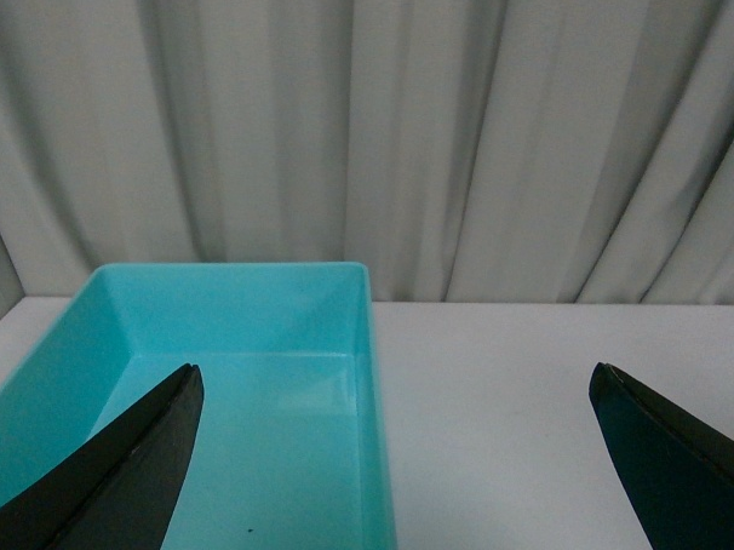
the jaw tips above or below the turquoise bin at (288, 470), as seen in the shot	above
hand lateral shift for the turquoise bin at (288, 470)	left by 52 millimetres
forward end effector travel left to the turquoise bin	164 millimetres
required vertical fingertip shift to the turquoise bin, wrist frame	down by 250 millimetres
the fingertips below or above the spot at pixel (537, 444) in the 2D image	above
